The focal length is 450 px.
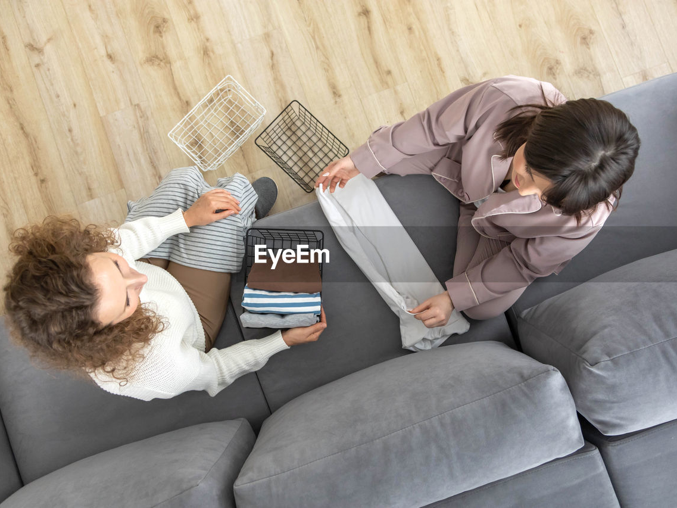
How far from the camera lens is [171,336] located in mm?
1119

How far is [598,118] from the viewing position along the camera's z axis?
85 centimetres

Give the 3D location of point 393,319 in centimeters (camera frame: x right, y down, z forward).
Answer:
(17, 20, 135)

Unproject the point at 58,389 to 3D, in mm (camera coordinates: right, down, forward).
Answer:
(-787, 381, 1285)

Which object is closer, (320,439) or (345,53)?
(320,439)

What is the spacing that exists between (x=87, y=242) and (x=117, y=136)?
3.10 ft

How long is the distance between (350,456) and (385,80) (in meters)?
1.43

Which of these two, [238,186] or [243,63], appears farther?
[243,63]

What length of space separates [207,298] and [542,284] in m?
1.00

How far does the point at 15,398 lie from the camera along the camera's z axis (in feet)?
4.21

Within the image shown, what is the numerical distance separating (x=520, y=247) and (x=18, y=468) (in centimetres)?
151

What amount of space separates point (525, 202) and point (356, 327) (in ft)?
1.93

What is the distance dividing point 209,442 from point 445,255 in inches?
33.0

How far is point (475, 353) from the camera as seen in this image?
1.10m

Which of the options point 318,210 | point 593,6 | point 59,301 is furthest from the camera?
point 593,6

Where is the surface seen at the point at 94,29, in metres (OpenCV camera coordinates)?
(-0.98, -0.90, 1.84)

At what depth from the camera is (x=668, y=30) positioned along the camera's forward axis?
1.77 m

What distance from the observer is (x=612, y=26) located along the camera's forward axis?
5.84 ft

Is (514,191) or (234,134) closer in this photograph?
(514,191)

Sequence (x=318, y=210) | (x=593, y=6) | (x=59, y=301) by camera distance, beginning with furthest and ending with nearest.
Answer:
(x=593, y=6)
(x=318, y=210)
(x=59, y=301)

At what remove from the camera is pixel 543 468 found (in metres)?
0.96

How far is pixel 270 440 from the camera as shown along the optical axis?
105 cm

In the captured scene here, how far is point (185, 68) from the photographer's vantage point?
5.97 feet
